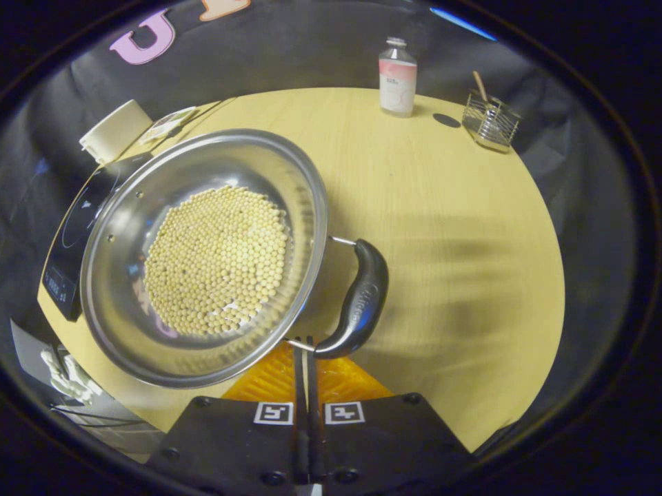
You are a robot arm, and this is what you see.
Question: the spot at [129, 257] or the spot at [286, 323] nearer to camera
A) the spot at [129, 257]
B) the spot at [286, 323]
Answer: B

Question: Range to the spot at [316, 207]?
A) 14.9 cm
B) 24.8 cm
Answer: A

Question: Work out whether the spot at [420, 102] or the spot at [164, 226] is the more distant one.
A) the spot at [164, 226]
B) the spot at [420, 102]
Answer: B

Question: If I drew a straight line from the spot at [148, 168] to the spot at [420, 102], how long would it be?
A) 54.1 cm
B) 529.8 cm
C) 115.7 cm
D) 247.6 cm
Answer: A

Question: Find the distance between the spot at [148, 168] and the camera.
A) 41.0 cm
B) 18.7 cm
Answer: B

